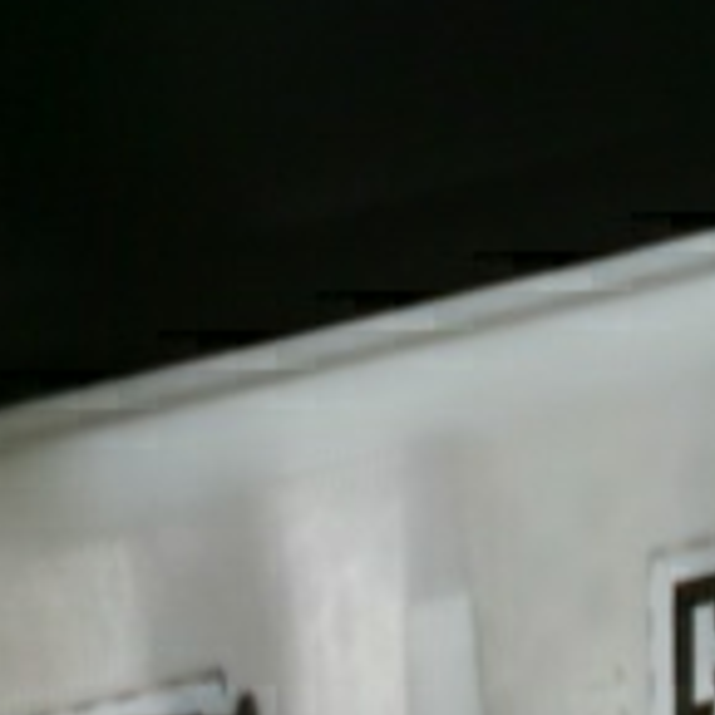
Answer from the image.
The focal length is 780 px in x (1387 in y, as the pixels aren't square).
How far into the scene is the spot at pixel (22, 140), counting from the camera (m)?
0.089
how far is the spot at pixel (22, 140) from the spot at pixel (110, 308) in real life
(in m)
0.013
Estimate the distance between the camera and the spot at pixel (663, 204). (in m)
0.089
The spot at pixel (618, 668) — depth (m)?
0.088
